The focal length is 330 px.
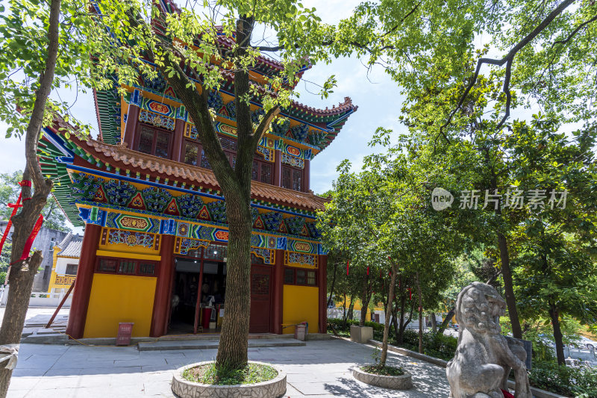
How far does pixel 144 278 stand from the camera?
8.84 m

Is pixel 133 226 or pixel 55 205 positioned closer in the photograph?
pixel 133 226

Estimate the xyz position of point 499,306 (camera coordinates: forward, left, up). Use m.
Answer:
(3.66, -2.26, -1.21)

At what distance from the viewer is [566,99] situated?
8.95 metres

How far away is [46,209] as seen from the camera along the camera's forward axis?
3325cm

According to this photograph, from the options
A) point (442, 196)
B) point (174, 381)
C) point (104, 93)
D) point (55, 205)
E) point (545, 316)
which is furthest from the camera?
point (55, 205)

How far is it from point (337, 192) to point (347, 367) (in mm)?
4165

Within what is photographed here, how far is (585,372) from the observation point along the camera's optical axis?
688cm

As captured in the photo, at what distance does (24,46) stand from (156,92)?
6.86 m

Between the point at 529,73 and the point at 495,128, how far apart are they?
7.73 feet

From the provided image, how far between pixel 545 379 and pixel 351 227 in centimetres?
521

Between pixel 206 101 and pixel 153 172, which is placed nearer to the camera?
pixel 206 101

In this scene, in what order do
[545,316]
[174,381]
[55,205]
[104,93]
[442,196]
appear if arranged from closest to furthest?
[174,381], [442,196], [545,316], [104,93], [55,205]

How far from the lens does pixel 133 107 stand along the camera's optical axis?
9875mm

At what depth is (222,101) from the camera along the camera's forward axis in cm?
1143

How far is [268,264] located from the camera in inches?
436

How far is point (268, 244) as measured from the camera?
36.1ft

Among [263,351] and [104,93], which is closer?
[263,351]

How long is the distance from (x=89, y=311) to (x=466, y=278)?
21.2 meters

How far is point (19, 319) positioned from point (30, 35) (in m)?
3.12

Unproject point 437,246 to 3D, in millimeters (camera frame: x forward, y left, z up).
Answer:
(6934, -2958, -999)

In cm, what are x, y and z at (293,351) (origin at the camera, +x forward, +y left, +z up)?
(902, 13, -421)

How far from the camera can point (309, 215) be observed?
35.6 feet
